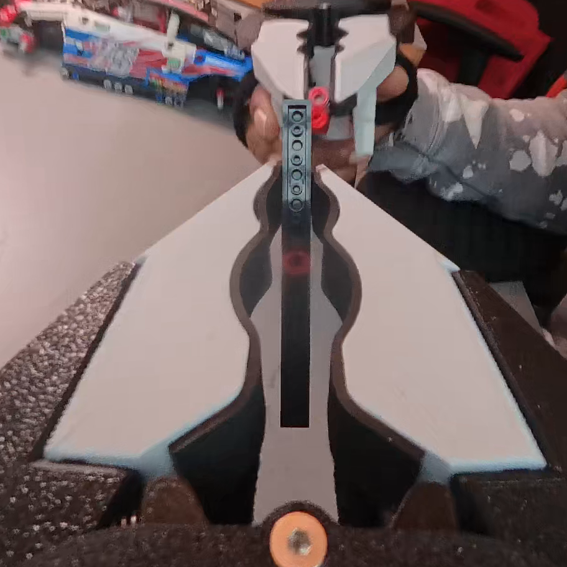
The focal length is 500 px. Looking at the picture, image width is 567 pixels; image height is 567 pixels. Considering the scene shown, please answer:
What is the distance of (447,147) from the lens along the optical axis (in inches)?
14.49

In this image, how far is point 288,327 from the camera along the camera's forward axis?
0.14 metres

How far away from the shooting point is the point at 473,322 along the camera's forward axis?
84mm

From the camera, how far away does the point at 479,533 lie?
6.2 cm

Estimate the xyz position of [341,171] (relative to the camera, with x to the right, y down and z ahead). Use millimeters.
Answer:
(35, -68, 287)

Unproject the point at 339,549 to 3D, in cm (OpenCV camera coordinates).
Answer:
(0.6, 2.7, 5.5)

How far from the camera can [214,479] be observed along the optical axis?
0.08m

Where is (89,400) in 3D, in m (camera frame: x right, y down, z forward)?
(-0.027, 0.016, 0.074)

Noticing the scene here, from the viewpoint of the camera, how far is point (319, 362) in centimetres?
27.7

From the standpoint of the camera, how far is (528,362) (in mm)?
78

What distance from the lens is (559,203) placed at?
407 mm

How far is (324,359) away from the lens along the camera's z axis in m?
0.28
